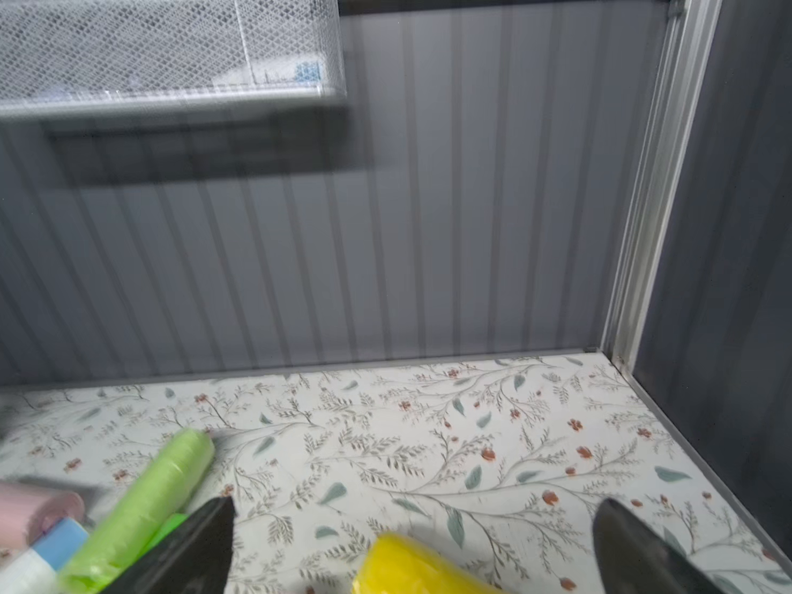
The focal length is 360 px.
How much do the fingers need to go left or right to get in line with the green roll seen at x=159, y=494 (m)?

0.244 meters to the left

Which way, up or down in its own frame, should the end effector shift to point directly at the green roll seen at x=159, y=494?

down

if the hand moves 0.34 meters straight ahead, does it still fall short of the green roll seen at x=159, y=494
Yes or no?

no

